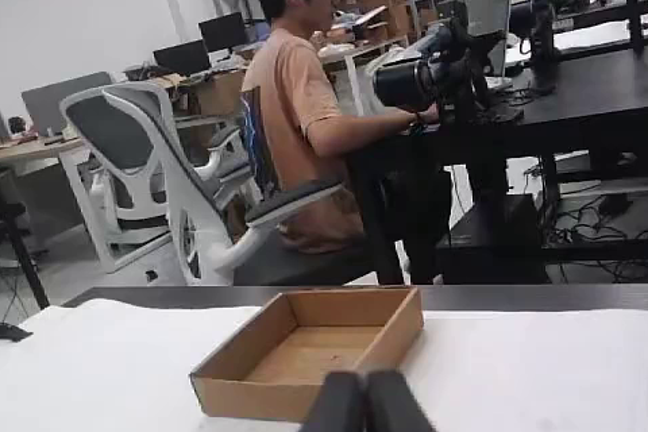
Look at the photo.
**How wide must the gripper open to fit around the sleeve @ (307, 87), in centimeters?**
10.0 centimeters wide.

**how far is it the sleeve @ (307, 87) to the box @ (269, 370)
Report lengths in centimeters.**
Close to 108.1 centimeters.

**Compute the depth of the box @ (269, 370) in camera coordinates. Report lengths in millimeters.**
Its depth is about 606 millimeters.

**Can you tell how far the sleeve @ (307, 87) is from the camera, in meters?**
The depth is 1.575 meters.

